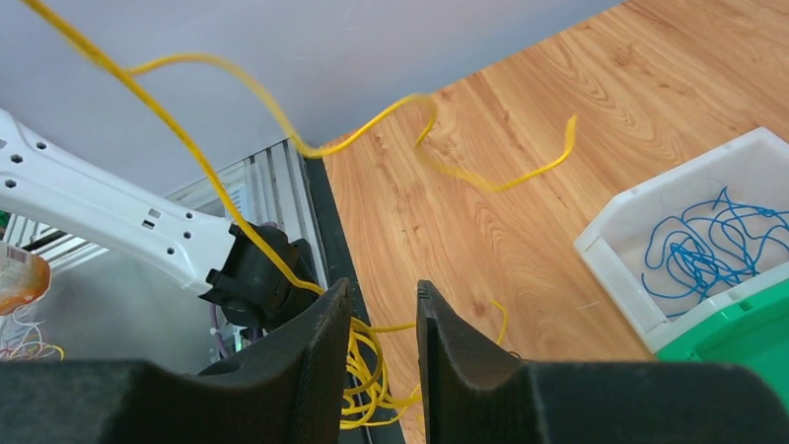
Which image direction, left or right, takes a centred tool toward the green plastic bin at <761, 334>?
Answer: right
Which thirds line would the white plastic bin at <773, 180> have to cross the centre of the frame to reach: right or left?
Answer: left
